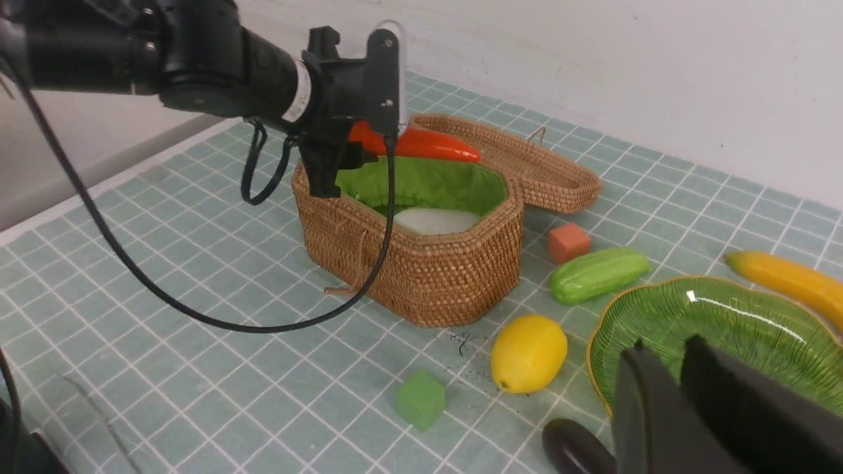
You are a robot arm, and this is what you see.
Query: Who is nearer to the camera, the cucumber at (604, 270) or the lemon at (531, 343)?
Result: The lemon is nearer.
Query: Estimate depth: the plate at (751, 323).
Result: The plate at (751, 323) sits about 61.8 cm away.
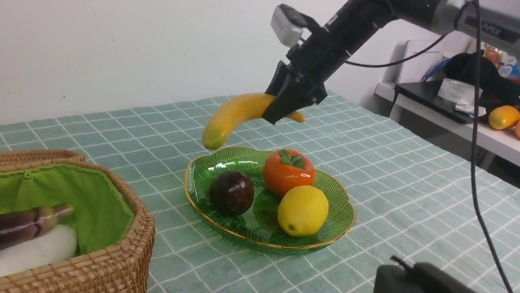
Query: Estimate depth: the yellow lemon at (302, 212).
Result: The yellow lemon at (302, 212) sits about 58.6 cm away.
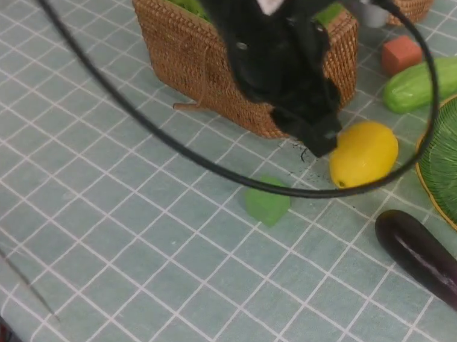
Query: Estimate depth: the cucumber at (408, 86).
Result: The cucumber at (408, 86) sits about 65.1 cm away.
